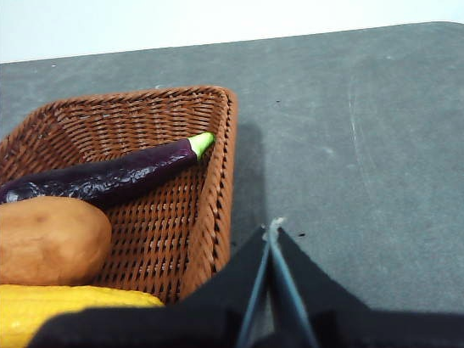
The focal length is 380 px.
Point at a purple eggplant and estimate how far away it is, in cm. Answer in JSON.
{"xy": [104, 183], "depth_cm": 29.3}
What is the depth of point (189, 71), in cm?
60.3
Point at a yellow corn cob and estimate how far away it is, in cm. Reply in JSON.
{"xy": [25, 305], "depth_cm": 19.4}
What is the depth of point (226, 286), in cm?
8.7
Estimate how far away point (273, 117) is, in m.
0.453
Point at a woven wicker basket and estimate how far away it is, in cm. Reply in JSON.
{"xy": [170, 236], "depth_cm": 28.8}
